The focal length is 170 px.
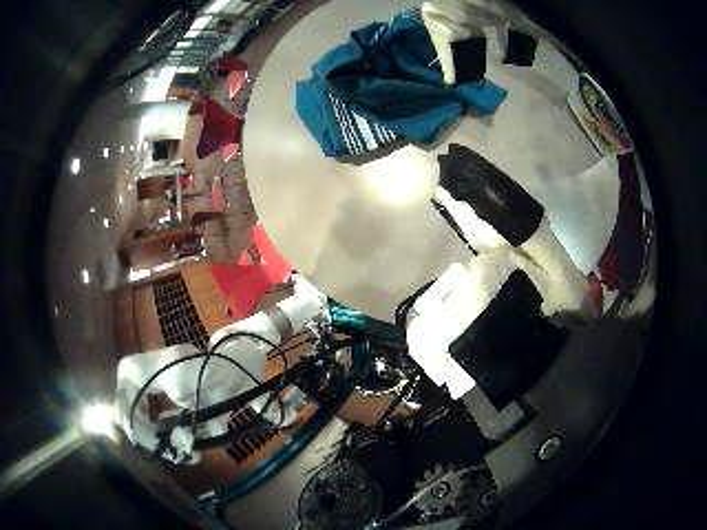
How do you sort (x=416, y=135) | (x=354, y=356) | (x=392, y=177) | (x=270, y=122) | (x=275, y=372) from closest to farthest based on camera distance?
(x=416, y=135), (x=392, y=177), (x=270, y=122), (x=354, y=356), (x=275, y=372)

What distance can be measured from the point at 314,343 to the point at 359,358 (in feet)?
0.626

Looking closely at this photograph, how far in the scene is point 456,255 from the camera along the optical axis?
220mm

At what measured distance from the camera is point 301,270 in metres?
0.409

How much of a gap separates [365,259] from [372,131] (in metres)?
0.206

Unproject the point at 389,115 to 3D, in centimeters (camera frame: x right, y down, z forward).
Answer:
(5.2, -19.8, 17.9)

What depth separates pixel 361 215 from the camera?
28.1cm

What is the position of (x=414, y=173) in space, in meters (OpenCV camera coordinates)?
(0.090, -0.127, 0.218)

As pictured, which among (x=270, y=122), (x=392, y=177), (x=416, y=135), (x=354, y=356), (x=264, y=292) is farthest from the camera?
(x=264, y=292)

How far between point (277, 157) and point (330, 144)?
0.750 ft

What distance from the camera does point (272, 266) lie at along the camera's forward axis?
1120 millimetres

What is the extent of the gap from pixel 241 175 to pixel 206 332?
2.660 meters

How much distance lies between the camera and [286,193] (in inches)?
14.56

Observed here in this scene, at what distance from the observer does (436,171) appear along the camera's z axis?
7.94 inches

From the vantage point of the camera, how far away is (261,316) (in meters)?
0.376

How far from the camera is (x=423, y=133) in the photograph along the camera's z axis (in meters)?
0.164

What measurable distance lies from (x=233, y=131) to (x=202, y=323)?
3096 millimetres

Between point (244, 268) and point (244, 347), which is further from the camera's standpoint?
point (244, 268)

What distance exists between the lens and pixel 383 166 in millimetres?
237

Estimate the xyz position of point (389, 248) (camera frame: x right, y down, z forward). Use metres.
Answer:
(0.062, -0.021, 0.271)

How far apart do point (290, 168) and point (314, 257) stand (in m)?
0.211

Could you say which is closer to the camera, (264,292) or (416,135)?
(416,135)
